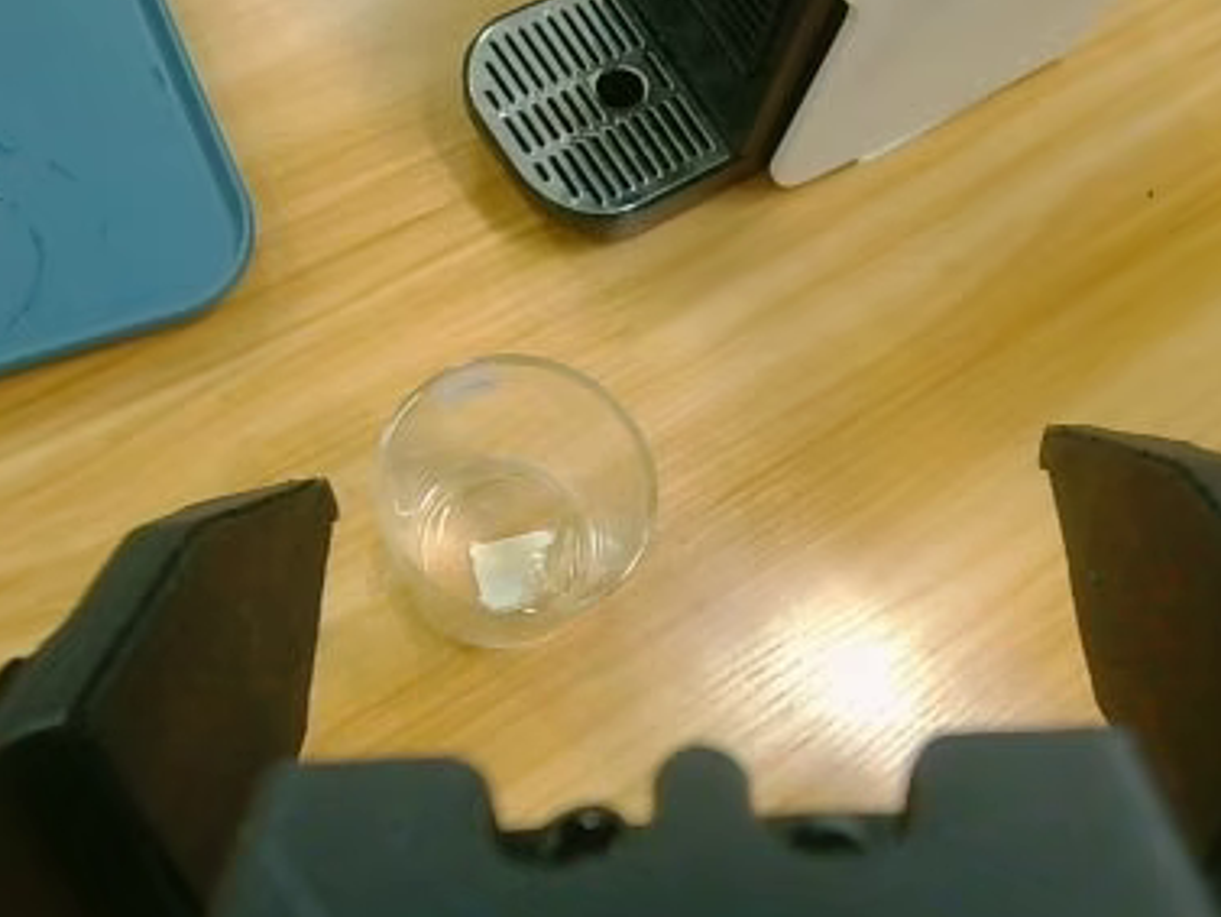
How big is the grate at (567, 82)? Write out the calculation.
True span ≈ 8.1 cm
Endpoints: (519, 15), (653, 202)
Span in the image = √((653 − 519)² + (202 − 15)²) = 230 px
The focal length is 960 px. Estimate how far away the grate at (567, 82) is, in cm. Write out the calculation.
Depth = focal length × true span ÷ span in the image = 960 × 8.1 ÷ 230 = 33.8 cm
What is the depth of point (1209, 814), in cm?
8.6
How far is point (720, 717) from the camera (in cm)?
33.1
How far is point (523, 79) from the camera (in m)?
0.335
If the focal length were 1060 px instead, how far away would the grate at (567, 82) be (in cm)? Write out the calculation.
Depth = focal length × true span ÷ span in the image = 1060 × 8.1 ÷ 230 = 37.3 cm
